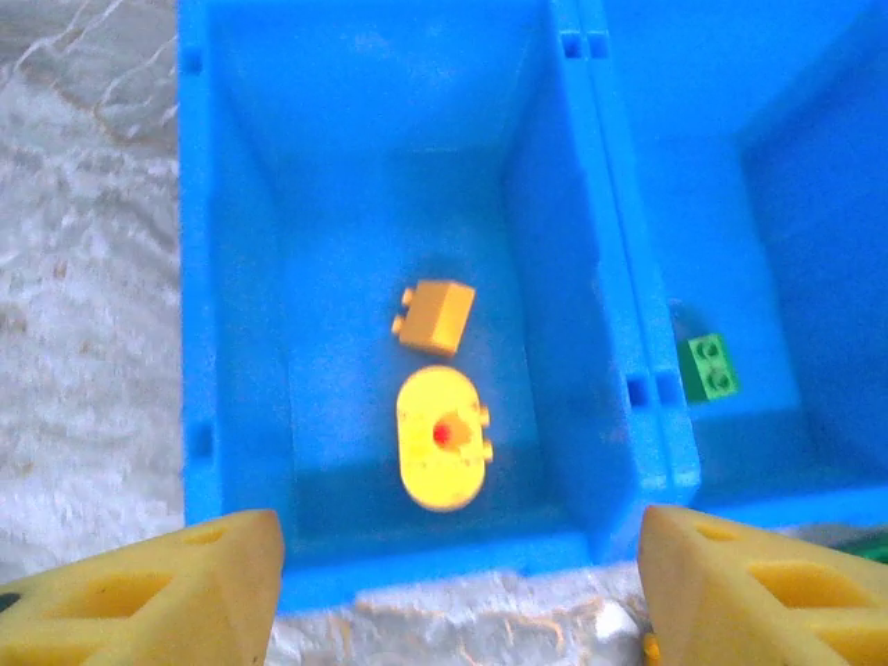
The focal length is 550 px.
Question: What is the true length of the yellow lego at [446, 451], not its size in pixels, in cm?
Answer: 6.5 cm

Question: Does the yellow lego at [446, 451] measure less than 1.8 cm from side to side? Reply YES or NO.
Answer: NO

